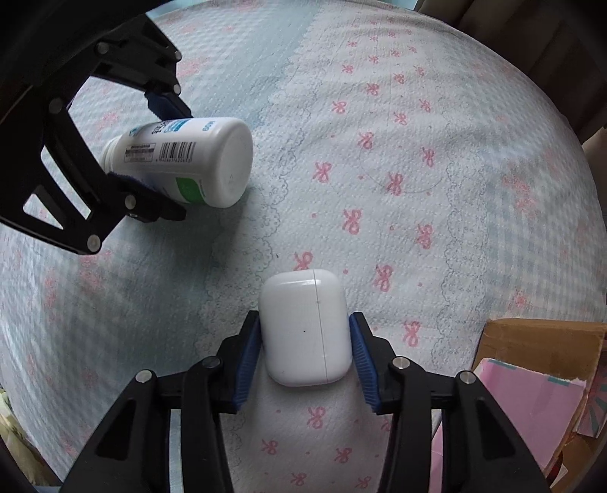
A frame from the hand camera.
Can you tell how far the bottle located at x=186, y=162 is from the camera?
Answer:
89 millimeters
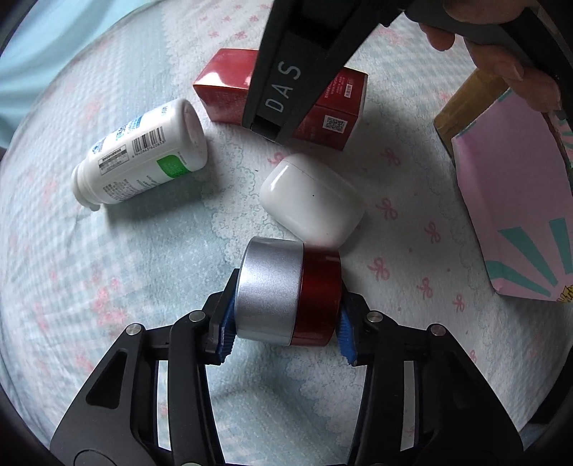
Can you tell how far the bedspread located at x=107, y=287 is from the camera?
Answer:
130 millimeters
